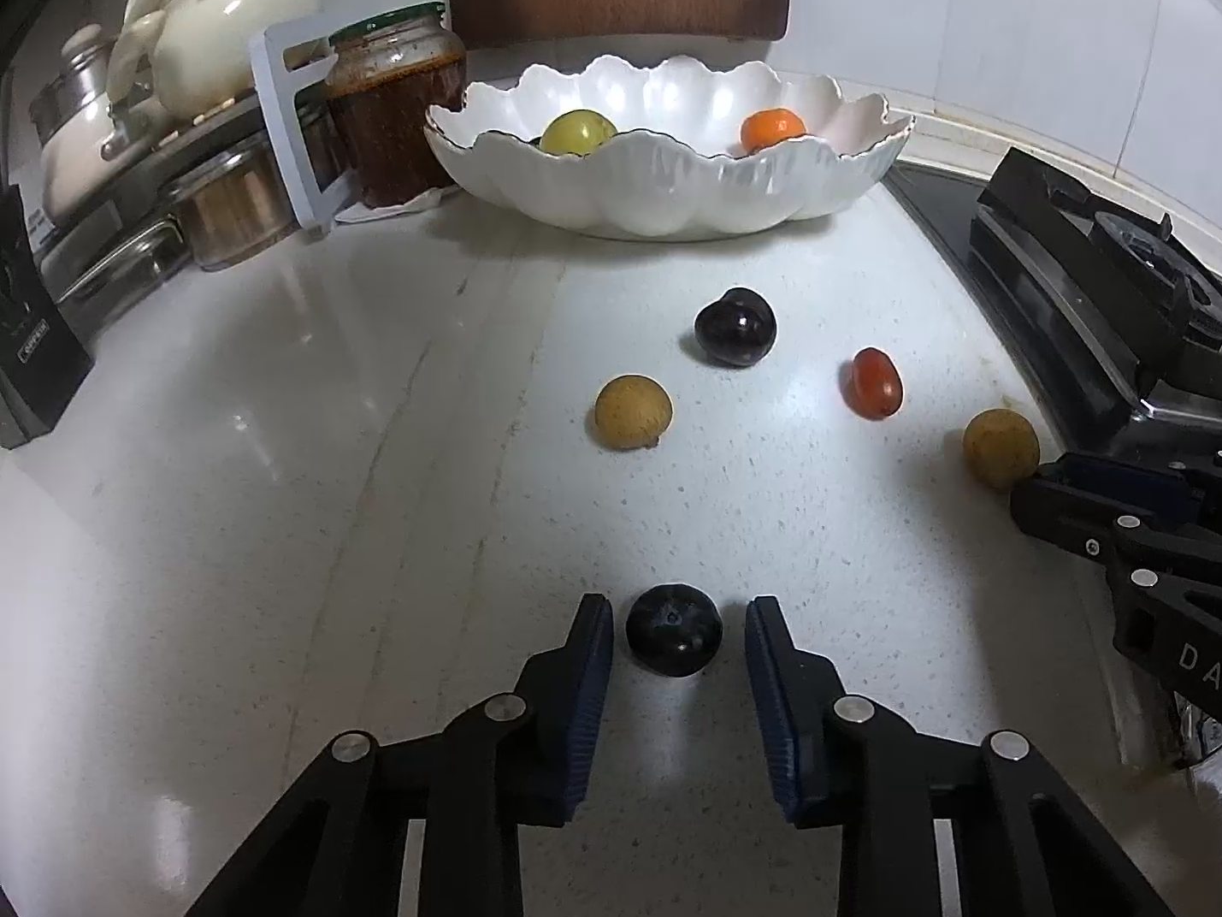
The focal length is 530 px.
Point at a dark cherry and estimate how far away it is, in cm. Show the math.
Pixel: (736, 328)
Endpoints: (704, 354), (770, 307)
Span in the image = √((770 - 704)² + (354 - 307)²) = 81 px
Physical span ≈ 2.9 cm
Depth = focal length · physical span / span in the image = 530 · 2.9 / 81 = 19.0 cm
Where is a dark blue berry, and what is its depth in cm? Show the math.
Pixel: (674, 642)
Endpoints: (625, 630), (723, 630)
Span in the image = 723 - 625 = 98 px
Physical span ≈ 2.3 cm
Depth = focal length · physical span / span in the image = 530 · 2.3 / 98 = 12.4 cm
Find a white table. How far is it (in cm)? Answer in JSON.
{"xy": [300, 452], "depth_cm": 16.2}
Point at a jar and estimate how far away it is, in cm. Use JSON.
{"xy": [396, 115], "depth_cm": 24.0}
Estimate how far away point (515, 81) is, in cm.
34.9
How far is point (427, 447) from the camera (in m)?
0.16
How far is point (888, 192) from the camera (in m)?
0.32
